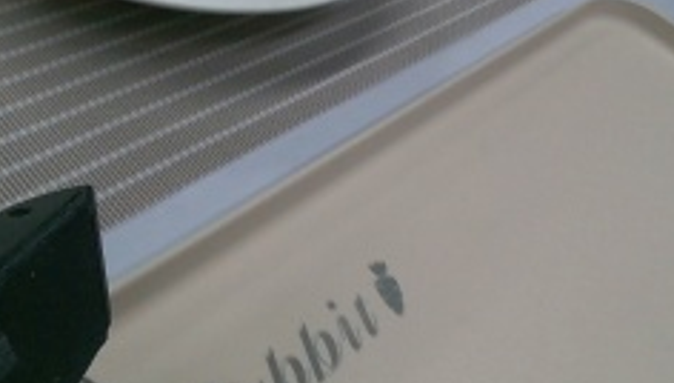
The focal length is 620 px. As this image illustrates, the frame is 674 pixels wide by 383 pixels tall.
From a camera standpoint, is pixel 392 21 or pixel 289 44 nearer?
pixel 289 44

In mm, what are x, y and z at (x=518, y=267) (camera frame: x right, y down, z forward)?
(67, 28, 229)

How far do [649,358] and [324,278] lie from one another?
0.394 feet

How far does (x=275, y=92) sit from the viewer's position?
0.852 feet

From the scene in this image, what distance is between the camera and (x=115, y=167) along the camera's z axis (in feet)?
0.716

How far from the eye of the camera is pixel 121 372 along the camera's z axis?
17.2 centimetres

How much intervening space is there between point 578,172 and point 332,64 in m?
0.118

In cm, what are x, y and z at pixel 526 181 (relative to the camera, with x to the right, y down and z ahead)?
(7.9, -0.4, 25.7)

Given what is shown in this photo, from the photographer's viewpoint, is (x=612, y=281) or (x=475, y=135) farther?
(x=475, y=135)

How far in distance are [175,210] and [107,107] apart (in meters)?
0.053

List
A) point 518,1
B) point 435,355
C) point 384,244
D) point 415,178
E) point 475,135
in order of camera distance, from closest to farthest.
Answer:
point 435,355, point 384,244, point 415,178, point 475,135, point 518,1

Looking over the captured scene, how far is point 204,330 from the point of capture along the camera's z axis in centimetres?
18.5

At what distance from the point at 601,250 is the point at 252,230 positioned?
0.138 metres

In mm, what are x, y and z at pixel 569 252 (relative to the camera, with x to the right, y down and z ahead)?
(90, 24, 239)

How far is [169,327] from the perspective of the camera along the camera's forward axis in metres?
0.183

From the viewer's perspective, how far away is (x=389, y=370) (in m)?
0.191

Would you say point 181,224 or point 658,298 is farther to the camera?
point 658,298

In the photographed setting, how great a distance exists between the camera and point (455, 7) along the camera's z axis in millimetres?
332

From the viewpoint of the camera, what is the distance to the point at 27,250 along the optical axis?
0.070m

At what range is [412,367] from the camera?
19.4cm

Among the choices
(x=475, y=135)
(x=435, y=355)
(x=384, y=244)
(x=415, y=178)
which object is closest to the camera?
(x=435, y=355)

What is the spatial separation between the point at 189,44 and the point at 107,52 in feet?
0.111

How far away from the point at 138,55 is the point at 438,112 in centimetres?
12.7
